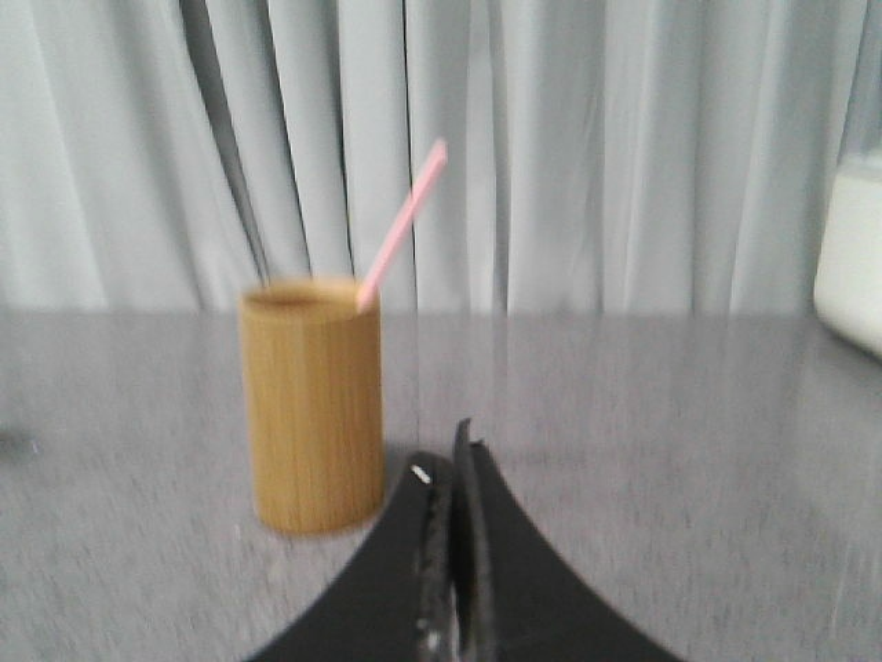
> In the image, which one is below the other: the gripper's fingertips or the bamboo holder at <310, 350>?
the gripper's fingertips
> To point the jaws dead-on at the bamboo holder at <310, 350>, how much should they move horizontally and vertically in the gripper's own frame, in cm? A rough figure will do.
7 centimetres left, 7 centimetres down
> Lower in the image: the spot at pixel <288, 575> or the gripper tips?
the spot at pixel <288, 575>
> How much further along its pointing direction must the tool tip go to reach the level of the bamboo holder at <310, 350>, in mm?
234 millimetres
